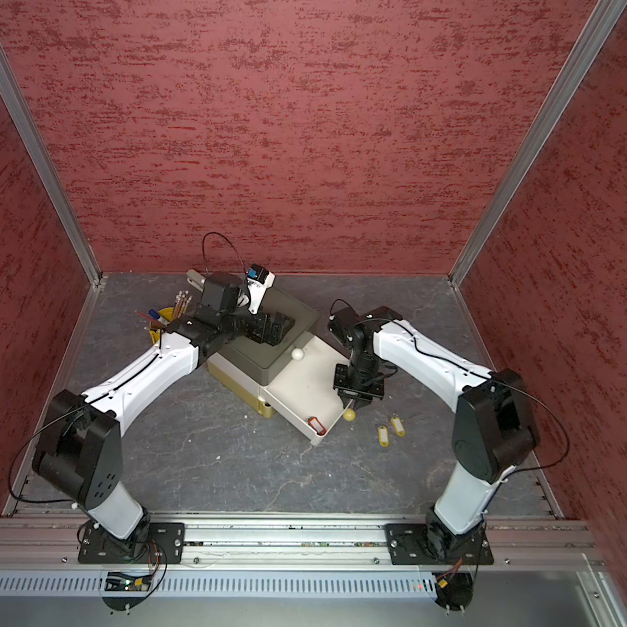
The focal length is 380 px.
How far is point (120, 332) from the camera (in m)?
1.097
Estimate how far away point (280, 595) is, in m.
0.710
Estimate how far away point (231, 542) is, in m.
0.767
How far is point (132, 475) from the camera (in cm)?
84.4
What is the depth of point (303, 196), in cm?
104.0
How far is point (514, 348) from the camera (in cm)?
100.2
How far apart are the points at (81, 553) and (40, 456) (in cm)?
40.8
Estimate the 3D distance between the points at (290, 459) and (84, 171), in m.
0.888
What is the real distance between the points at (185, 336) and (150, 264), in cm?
70.1
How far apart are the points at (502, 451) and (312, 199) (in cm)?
76.4
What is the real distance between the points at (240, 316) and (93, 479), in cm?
37.4
